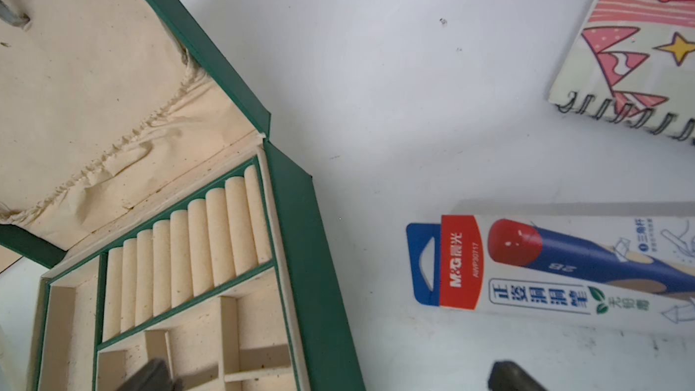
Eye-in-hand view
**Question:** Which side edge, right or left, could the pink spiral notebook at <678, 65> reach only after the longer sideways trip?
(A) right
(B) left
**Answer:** B

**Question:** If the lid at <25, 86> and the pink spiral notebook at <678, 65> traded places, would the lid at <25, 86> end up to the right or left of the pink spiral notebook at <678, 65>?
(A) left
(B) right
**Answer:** B

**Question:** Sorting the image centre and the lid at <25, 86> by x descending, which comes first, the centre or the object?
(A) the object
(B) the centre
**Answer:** B

